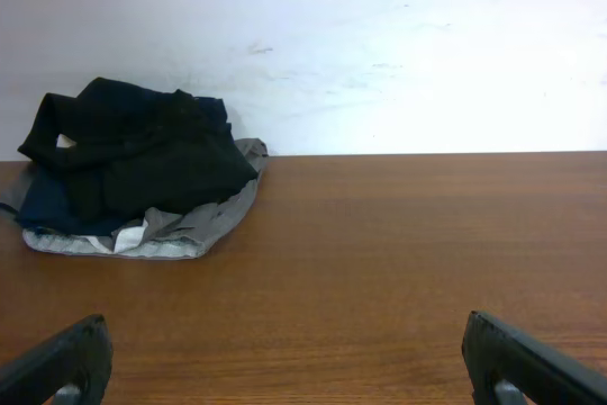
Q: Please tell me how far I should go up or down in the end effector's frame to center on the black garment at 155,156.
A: Move 2.7 inches down.
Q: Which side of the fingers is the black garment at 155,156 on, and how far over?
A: Looks like 6.2 inches to the left.
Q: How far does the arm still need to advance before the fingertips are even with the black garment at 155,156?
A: Close to 13.3 inches.
